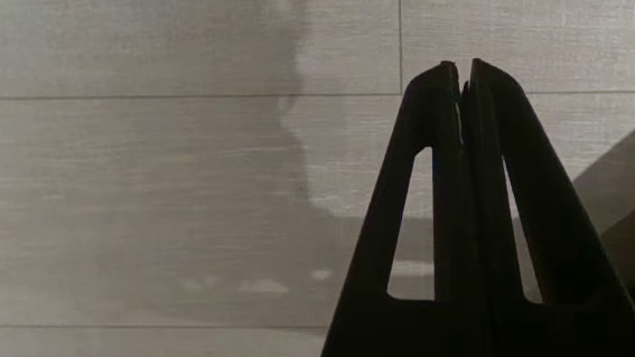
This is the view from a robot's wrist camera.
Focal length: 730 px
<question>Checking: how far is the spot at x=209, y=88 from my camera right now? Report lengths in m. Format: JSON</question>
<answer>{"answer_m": 0.492}</answer>
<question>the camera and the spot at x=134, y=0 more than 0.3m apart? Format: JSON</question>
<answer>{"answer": true}</answer>
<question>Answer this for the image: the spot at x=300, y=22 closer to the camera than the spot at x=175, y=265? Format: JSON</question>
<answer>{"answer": true}</answer>
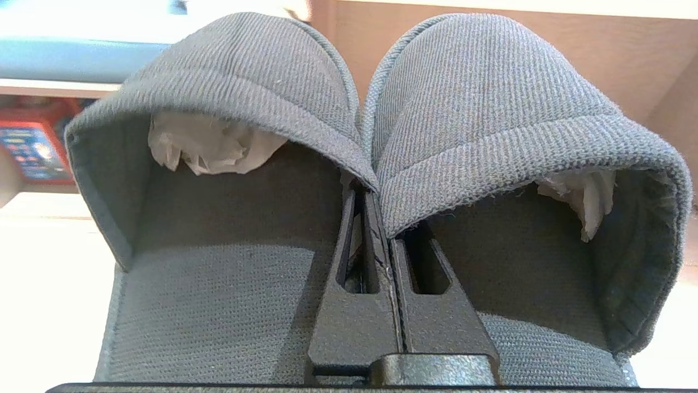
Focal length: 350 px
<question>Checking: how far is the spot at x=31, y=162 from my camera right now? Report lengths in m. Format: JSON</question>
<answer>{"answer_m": 0.880}</answer>
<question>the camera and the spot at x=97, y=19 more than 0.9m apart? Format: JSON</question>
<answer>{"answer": false}</answer>
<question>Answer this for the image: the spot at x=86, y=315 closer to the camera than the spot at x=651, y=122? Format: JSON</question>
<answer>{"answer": true}</answer>
